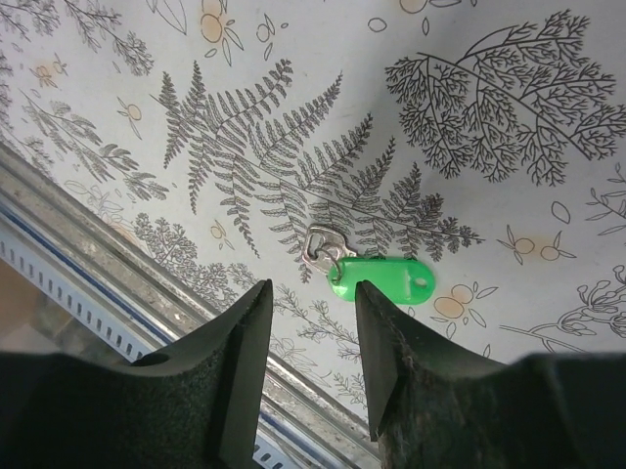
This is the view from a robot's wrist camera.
[request] What's the distance from my viewpoint to pixel (345, 27) (millimetres)? Roughly is fine.
[reply] 133 millimeters
[request] Quick one: depth of pixel (232, 366) (millimetres)? Roughly is fine.
[reply] 78 millimeters
[request] Depth reading at pixel (173, 269) (millimetres)? Roughly is fine.
[reply] 242 millimeters
[request] Looking at this photo, would you say pixel (538, 22) is nearer to the camera than pixel (183, 344)? (Y/N)
[reply] N
[request] Please determine how far apart pixel (538, 22) and pixel (173, 269) are. Give it in millimetres. Roughly is fine.
[reply] 220 millimeters
[request] Which is further into the scene, pixel (140, 151) or pixel (43, 188)?
[reply] pixel (43, 188)
